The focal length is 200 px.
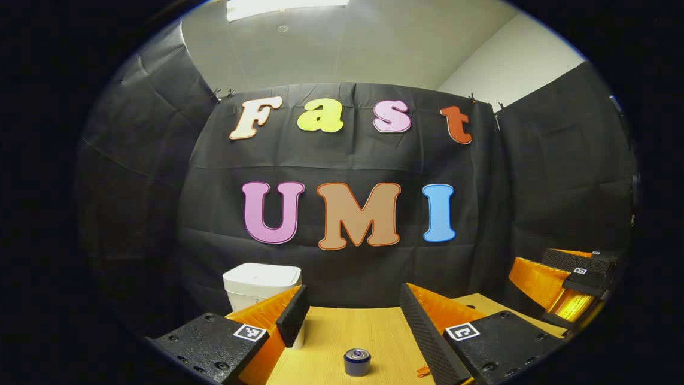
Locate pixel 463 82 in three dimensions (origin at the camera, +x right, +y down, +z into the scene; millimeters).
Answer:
(1113, -1203, 1209)

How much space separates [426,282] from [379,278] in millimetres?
218

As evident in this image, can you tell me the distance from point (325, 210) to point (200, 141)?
88.7 cm

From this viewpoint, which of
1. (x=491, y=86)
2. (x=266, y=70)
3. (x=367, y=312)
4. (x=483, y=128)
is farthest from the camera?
(x=266, y=70)

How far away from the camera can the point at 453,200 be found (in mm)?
715

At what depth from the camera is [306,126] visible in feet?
2.762

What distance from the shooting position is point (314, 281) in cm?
71.3

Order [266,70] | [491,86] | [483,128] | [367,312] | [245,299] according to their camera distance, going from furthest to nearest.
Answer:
[266,70] > [491,86] > [483,128] > [367,312] > [245,299]

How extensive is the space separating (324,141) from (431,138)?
19.29 inches

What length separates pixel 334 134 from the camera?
0.824 metres

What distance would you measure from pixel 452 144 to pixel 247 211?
3.284ft

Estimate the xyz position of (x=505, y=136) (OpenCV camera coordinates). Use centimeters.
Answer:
(84.4, -34.4, 66.8)

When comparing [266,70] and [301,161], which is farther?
[266,70]

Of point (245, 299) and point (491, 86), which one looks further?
point (491, 86)

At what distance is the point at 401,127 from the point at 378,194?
0.379 m

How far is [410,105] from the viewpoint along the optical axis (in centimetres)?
81.7

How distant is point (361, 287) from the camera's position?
2.327ft

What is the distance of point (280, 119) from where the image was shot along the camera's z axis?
34.08 inches

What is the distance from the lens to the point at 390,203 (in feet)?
2.426

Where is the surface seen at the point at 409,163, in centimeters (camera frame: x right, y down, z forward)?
(28.2, -14.0, 75.7)

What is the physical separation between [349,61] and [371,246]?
2061mm

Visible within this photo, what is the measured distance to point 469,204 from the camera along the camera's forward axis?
688 millimetres

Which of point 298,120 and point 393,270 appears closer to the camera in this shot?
point 393,270
